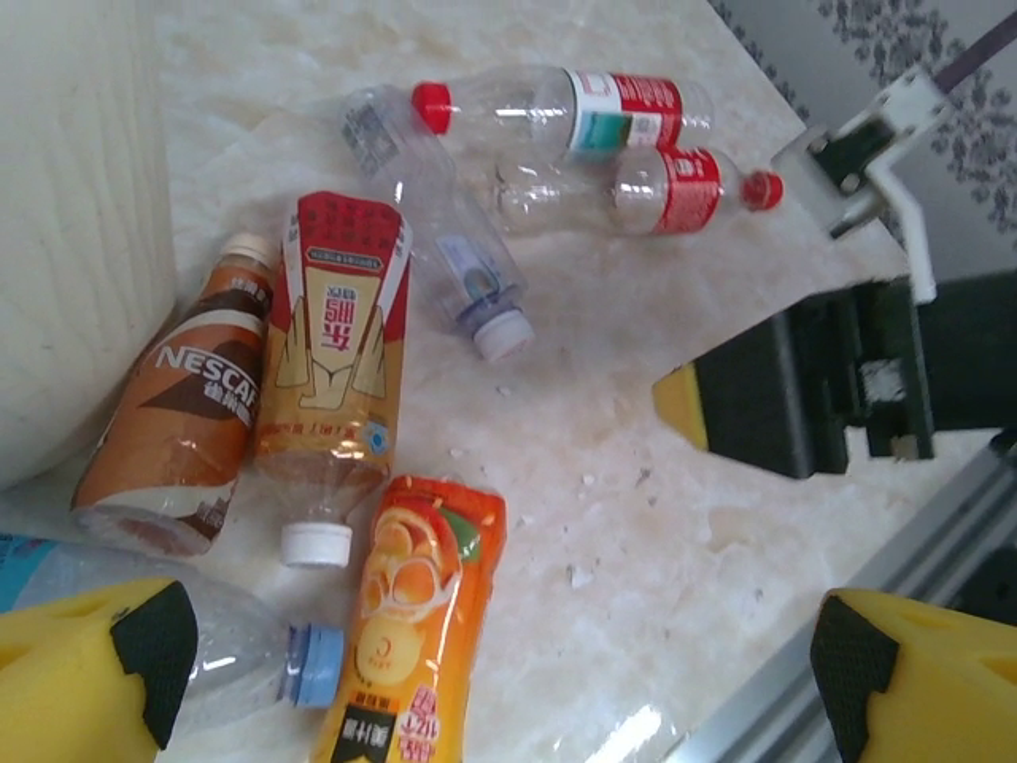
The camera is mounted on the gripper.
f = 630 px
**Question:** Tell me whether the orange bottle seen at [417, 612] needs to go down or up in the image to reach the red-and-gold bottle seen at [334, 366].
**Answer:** up

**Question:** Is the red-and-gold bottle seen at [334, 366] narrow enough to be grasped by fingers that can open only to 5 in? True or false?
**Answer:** true

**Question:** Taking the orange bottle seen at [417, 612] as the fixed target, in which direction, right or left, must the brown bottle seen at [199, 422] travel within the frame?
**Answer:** right

